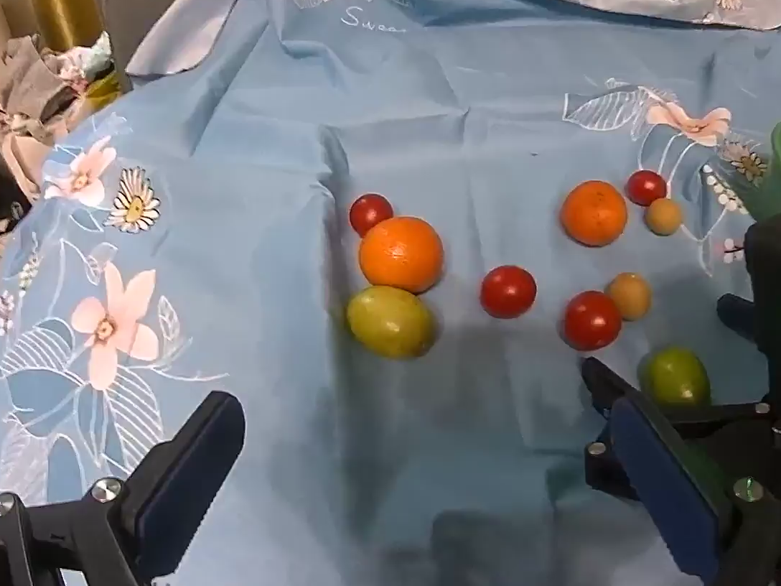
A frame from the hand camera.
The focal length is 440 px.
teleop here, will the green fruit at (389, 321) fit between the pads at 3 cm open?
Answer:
no
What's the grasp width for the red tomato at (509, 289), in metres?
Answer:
About 0.030 m across.
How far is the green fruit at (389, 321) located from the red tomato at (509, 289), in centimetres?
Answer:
Estimated: 6.5 cm.
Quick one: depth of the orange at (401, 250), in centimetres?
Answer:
22.6 cm from the camera.
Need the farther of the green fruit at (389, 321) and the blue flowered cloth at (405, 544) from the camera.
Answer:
The green fruit is more distant.
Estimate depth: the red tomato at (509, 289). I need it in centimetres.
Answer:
About 22.7 cm from the camera.
